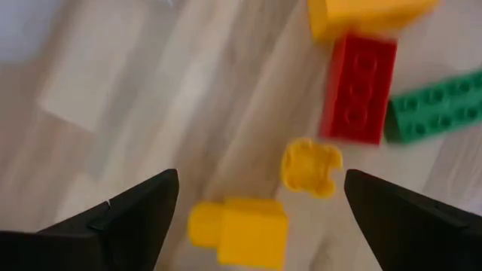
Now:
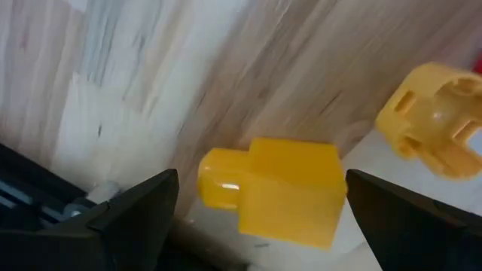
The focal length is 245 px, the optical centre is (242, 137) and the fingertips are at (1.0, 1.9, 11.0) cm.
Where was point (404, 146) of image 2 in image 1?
[295, 185]
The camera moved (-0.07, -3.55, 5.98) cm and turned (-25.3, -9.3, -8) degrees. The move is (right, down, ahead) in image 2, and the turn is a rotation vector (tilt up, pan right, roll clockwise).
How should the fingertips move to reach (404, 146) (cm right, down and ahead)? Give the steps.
Same point in image 1: (295, 185)
Lens distortion: small
Without the rotation = (295, 185) rotated by (25.3, 9.3, 8) degrees = (340, 85)
Disparity in x = 340 - 404 = -64 px
Pixels from centre = 340 - 242 = 98 px
Depth = (focal length * move right - pixels from centre * move ahead) / disparity = (245 * (-0.07) - 98 * 5.98) / (-64) = (-17.15 - 586.04) / (-64) = -603.19 / (-64) = 9.4 cm
Right of the camera = (x - centre x) * depth / focal length = (404 - 242) * 9.4 / 245 = 6.2 cm
Down from the camera = (y - centre y) * depth / focal length = (146 - 137) * 9.4 / 245 = 0.3 cm
From the fingertips = (right, down, depth) - fingertips = (6.2, 0.3, 9.4) - (1.0, 1.9, 11.0) = (5.2, -1.6, -1.6) cm
Would closing now pinch that exact spot? no
